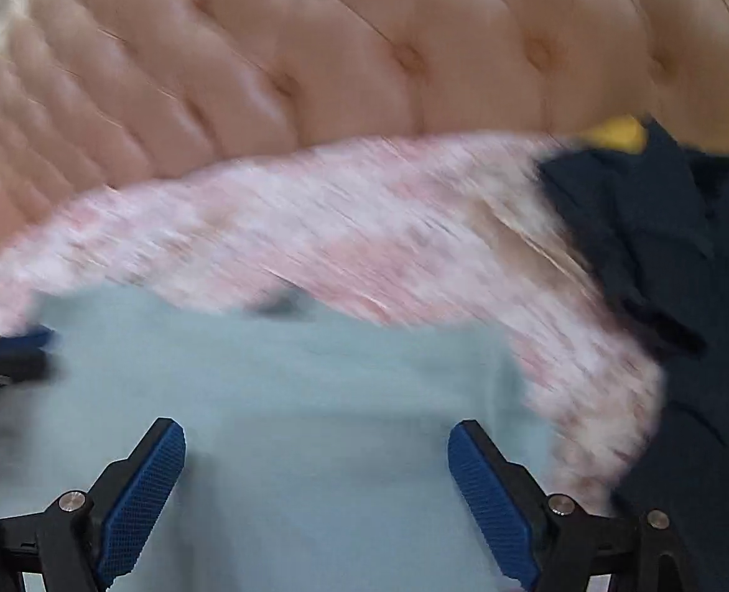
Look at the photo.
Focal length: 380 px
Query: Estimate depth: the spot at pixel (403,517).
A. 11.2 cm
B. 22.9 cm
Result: A
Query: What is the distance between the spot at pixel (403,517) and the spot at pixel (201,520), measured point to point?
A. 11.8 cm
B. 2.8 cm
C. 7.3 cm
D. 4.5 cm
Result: C
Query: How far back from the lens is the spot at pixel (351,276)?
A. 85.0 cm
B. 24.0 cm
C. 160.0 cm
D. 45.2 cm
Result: B
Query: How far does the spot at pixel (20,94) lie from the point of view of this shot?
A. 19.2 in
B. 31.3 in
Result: A
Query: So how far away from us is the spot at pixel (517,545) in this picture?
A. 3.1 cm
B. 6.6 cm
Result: B
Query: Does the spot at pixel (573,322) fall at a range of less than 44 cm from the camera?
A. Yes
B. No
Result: A
